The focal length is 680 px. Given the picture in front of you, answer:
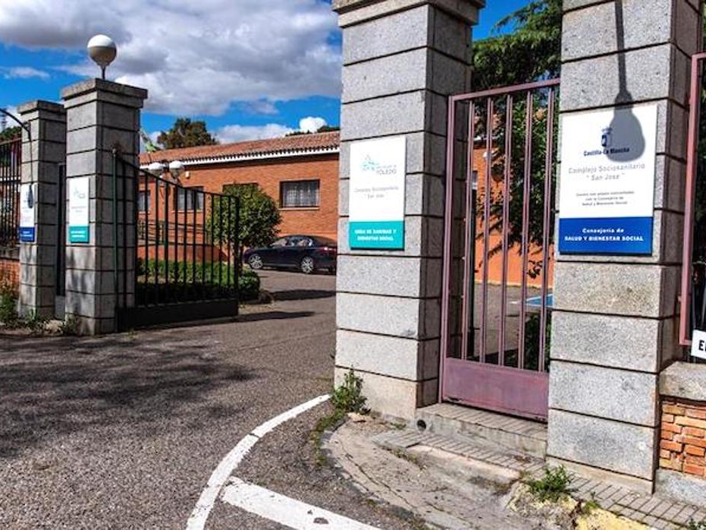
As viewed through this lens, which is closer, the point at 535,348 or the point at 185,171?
the point at 535,348

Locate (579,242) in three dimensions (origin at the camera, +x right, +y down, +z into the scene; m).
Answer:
(1.38, -0.14, 4.22)

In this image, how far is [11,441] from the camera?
15.6 feet

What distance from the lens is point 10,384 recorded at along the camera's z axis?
6.44 metres

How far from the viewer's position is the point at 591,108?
4.21 meters

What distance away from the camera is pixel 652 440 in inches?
154

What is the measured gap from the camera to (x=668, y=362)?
402 cm

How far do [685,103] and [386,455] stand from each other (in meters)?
2.91

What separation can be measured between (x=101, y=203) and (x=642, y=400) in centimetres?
769

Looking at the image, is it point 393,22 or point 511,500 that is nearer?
point 511,500

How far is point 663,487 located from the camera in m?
3.92

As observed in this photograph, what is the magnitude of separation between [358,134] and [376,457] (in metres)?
2.61

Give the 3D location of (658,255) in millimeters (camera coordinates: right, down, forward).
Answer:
(1717, -53, 3912)

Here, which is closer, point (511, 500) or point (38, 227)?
point (511, 500)

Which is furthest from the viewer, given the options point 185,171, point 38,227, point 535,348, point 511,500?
point 185,171

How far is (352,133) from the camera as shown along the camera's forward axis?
5.72 m

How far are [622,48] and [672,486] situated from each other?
2522mm

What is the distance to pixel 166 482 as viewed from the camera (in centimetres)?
415

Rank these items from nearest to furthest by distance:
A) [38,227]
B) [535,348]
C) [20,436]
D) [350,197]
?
[20,436]
[350,197]
[535,348]
[38,227]

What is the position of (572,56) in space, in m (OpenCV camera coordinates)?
(1.37, -1.30, 4.32)

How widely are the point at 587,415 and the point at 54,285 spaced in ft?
28.7

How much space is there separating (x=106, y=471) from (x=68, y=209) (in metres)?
6.46

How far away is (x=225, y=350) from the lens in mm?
8500
